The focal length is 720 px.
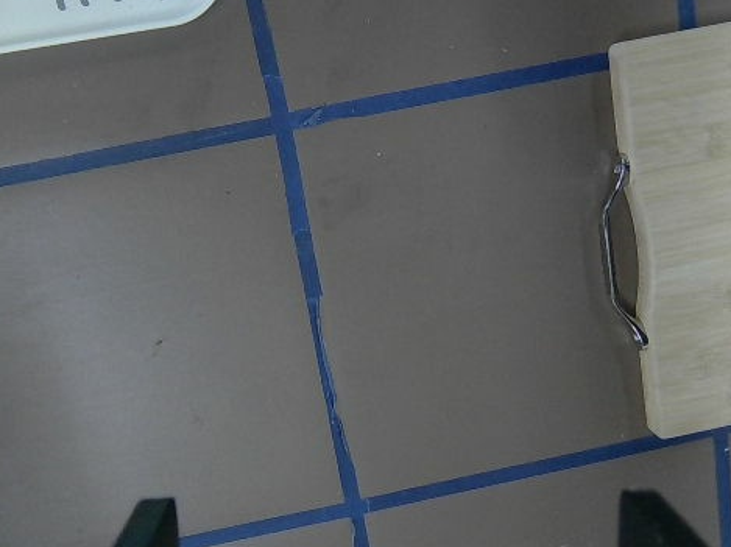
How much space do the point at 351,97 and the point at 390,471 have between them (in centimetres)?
22.7

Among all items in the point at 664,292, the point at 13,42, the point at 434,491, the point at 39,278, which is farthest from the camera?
the point at 434,491

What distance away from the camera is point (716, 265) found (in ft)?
1.407

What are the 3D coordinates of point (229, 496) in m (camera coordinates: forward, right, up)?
(0.443, -0.082, -0.135)

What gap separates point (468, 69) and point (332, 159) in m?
0.091

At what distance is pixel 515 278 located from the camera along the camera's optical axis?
434mm

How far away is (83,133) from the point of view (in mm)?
386

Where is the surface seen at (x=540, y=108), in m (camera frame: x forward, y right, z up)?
(0.414, 0.099, 0.094)

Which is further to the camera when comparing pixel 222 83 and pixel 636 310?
pixel 636 310

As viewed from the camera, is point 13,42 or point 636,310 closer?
point 13,42

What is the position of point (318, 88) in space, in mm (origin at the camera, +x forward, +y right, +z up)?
(397, -26, 103)

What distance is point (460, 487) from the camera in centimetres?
46.0

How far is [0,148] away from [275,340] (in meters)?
0.184

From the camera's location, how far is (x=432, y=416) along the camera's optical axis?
1.468 feet

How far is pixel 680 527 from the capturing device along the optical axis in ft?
0.427

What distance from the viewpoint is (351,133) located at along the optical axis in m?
0.405

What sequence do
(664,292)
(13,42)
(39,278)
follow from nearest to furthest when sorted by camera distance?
(13,42), (39,278), (664,292)

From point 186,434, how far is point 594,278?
260 millimetres

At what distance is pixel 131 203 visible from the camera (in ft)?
1.304

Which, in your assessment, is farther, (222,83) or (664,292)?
(664,292)

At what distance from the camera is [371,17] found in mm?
392

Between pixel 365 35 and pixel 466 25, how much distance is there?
0.186 feet

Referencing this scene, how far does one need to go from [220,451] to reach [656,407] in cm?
26.5
